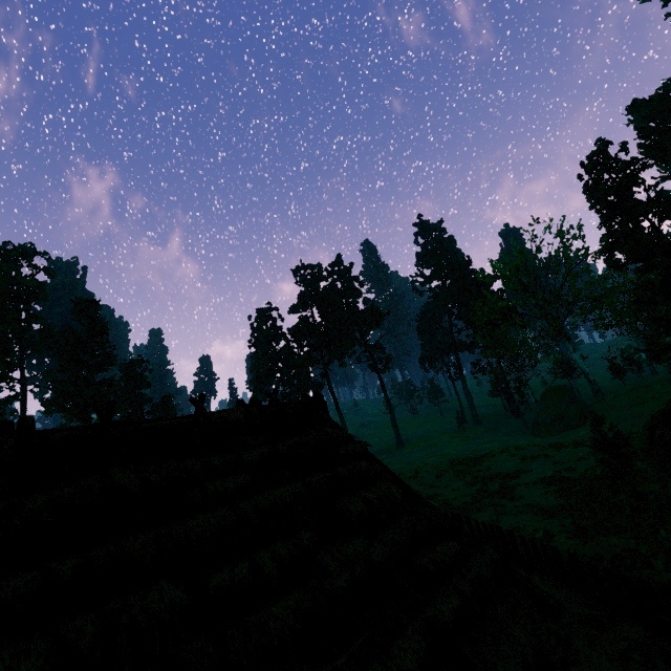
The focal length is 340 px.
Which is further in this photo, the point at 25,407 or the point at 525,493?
the point at 25,407

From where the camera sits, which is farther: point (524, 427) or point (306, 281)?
point (306, 281)

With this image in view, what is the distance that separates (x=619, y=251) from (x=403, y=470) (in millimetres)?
31070

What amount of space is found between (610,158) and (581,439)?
89.7ft

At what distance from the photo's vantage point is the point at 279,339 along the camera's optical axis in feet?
189

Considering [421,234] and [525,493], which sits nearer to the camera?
[525,493]

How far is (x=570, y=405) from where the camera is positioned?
37500 mm

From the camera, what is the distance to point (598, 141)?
113 feet

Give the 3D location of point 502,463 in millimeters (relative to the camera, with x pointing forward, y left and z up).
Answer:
(29219, -14564, -11185)

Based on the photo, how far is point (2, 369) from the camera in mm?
42188

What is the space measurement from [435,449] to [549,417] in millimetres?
15207

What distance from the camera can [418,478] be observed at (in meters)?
30.9

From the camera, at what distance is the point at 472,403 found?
62312mm

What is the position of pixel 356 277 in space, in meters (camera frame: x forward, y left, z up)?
(63.75, -4.08, 11.06)

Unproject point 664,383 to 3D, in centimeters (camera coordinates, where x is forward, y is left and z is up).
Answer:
(3338, -3270, -475)

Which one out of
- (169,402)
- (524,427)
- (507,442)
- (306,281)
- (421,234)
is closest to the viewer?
(507,442)

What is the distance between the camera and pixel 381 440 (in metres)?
68.9

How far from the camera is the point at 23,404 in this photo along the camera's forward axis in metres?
48.6

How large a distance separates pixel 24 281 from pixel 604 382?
346ft

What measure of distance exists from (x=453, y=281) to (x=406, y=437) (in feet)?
102

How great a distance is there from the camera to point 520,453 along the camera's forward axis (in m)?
31.1

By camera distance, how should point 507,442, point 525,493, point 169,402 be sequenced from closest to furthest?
point 525,493
point 507,442
point 169,402

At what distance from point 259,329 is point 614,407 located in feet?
163
